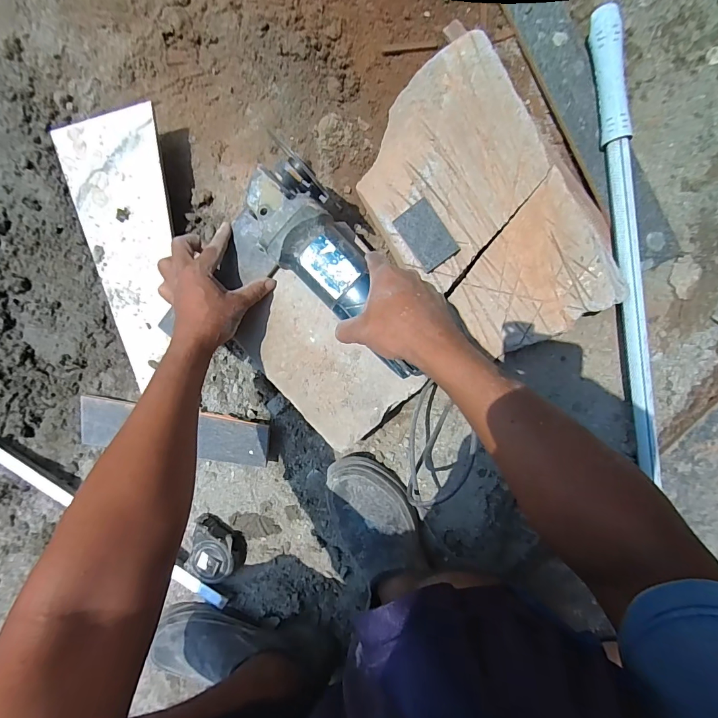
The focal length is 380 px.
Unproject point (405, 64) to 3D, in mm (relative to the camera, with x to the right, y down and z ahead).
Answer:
(61, -384, 500)

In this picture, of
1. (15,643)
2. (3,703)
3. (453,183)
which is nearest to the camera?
(3,703)

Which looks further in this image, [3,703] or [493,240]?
[493,240]

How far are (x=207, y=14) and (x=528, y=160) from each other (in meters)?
0.474

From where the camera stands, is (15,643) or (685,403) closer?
(15,643)

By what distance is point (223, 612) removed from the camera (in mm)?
554

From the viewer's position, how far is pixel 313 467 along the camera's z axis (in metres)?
0.563

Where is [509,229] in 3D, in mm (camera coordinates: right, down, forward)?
(173, -149, 443)

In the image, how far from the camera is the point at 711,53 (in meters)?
0.462

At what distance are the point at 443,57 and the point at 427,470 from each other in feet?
1.678

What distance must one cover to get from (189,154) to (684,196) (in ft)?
2.126

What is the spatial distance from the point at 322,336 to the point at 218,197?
263mm

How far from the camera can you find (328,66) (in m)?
0.510

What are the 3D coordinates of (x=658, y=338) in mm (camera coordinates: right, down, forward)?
(389, -26, 498)

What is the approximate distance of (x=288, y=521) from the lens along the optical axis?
574 mm

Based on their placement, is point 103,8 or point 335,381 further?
point 103,8

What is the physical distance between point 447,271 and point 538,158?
15.7 centimetres

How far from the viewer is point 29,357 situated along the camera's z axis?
581 mm

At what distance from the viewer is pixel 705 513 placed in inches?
19.30

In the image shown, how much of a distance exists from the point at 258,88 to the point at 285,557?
0.673 m

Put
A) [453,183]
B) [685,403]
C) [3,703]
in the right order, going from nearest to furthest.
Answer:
[3,703], [453,183], [685,403]

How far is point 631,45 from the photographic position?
1.563 ft

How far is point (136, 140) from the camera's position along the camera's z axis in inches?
19.20
